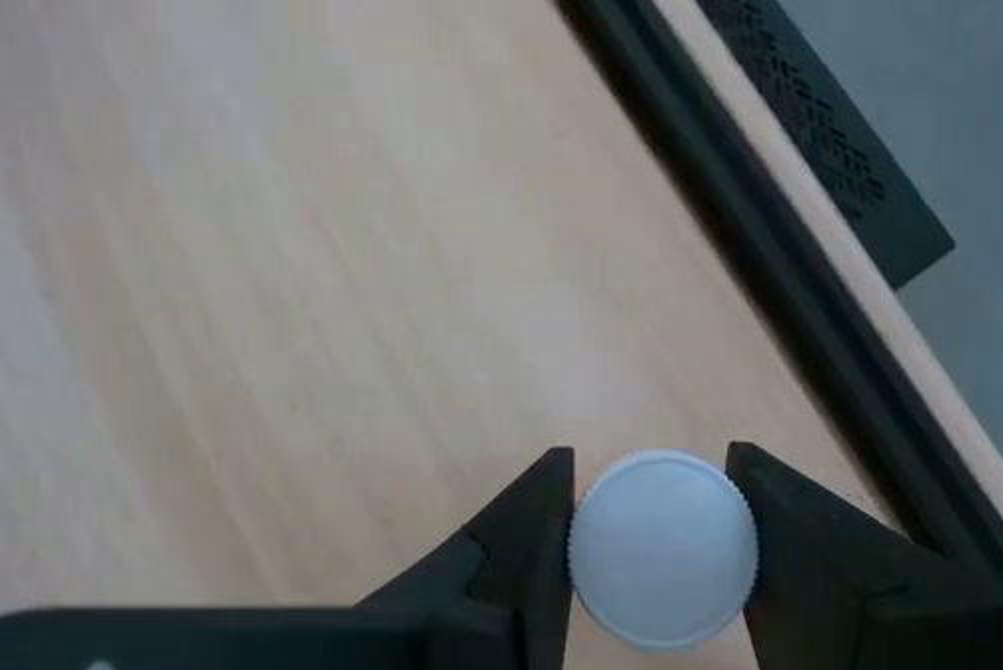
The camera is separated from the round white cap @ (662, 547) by 8.7 centimetres.
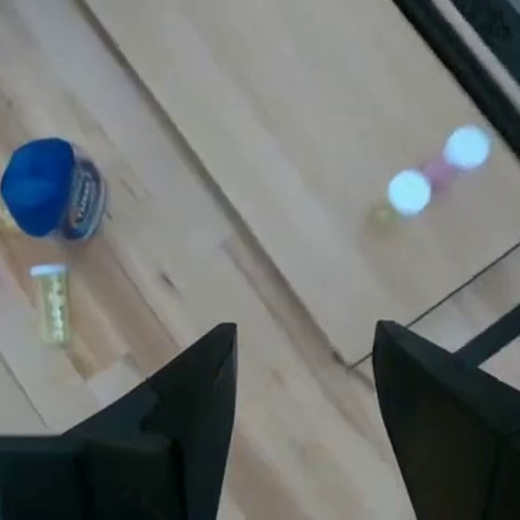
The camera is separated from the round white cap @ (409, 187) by 28.9 centimetres.
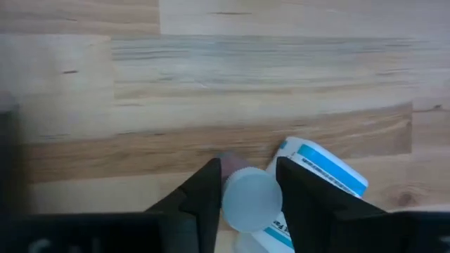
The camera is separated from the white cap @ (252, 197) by 9.1 centimetres.
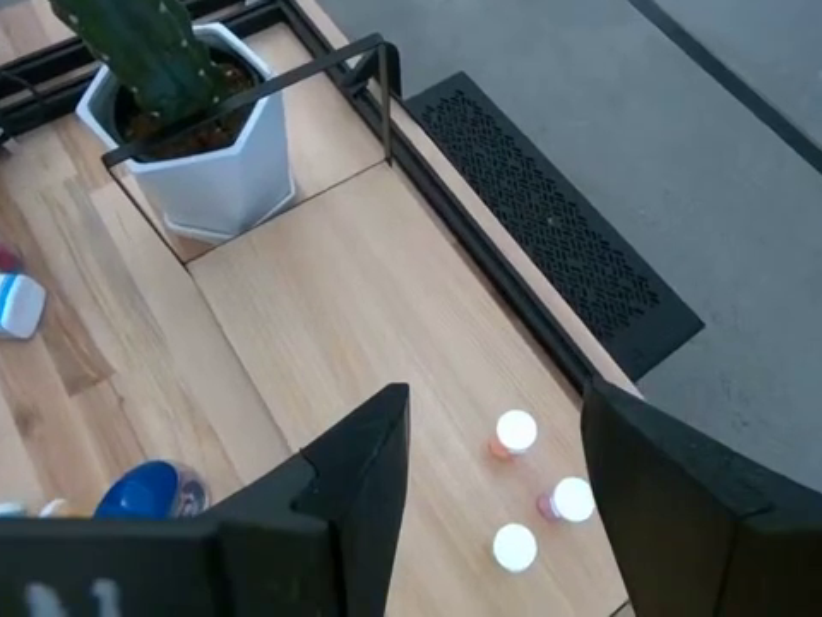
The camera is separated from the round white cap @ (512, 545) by 33.2 centimetres.
